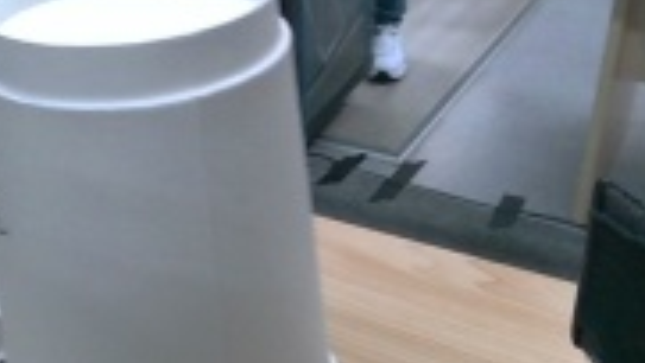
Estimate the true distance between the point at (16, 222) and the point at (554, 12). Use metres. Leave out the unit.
2.85

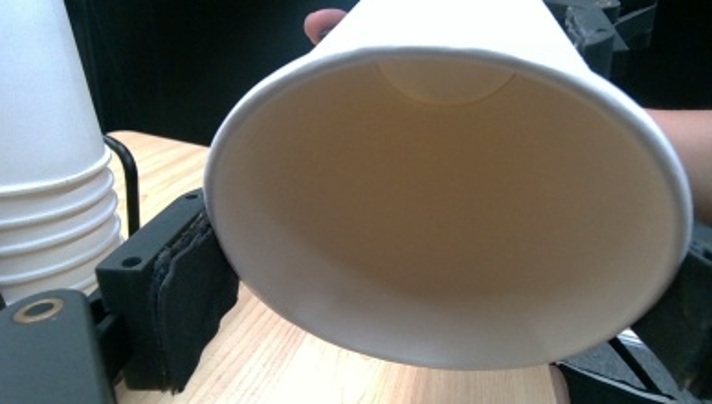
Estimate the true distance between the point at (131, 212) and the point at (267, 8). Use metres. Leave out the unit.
1.01

